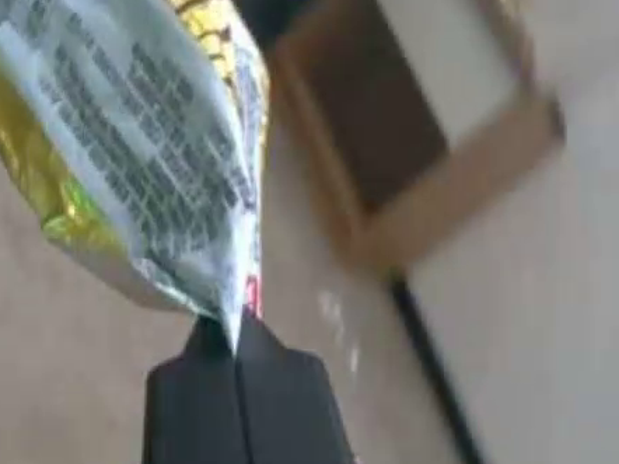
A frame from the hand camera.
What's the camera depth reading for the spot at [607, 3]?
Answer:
5.3 ft or so.
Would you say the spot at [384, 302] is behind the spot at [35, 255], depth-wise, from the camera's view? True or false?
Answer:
true
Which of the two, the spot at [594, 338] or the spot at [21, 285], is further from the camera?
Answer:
The spot at [594, 338] is more distant.
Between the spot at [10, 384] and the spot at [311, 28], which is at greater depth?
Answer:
The spot at [311, 28] is the more distant one.
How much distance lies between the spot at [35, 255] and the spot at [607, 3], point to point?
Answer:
It's about 4.5 ft.
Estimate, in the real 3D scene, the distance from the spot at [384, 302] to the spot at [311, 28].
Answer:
That's roughly 1.6 ft.
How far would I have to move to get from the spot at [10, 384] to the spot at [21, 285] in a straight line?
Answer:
It comes to 0.3 ft.
